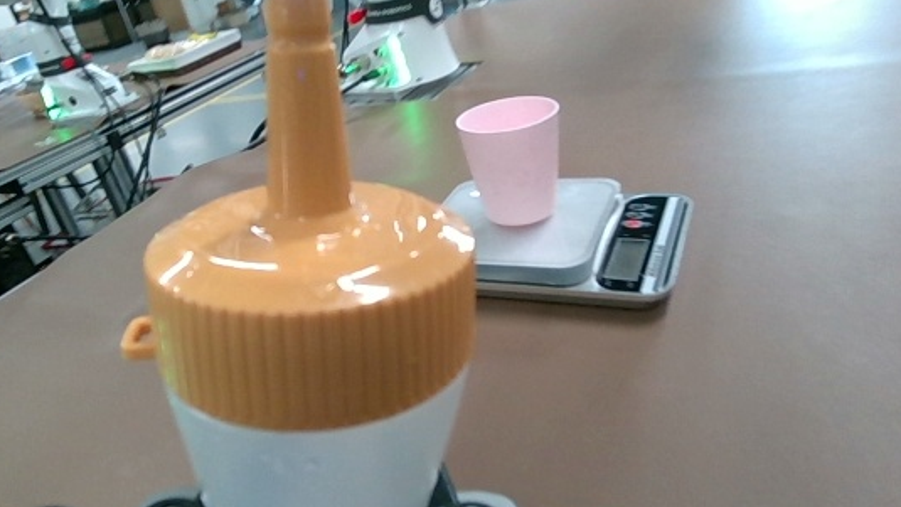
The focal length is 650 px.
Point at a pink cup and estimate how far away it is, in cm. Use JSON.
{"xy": [511, 132], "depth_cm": 45.7}
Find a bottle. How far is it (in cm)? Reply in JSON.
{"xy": [312, 295], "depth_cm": 8.1}
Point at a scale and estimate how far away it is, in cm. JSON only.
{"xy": [608, 248], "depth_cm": 47.7}
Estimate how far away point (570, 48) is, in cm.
109.2
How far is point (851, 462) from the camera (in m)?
0.305
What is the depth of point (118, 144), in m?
1.520
